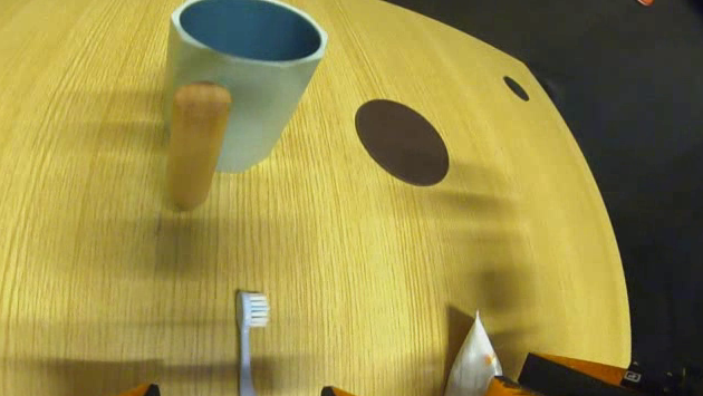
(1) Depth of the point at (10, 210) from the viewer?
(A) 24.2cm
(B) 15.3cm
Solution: (B)
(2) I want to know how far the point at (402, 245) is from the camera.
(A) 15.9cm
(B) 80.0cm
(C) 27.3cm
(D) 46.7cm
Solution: (C)
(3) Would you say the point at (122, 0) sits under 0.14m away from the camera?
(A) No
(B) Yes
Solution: (A)
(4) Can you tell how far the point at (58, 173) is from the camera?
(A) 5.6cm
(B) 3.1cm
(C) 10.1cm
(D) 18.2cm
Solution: (D)
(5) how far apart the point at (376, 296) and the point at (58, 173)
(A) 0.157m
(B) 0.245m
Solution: (B)
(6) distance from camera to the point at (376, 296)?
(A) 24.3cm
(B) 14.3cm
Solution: (A)
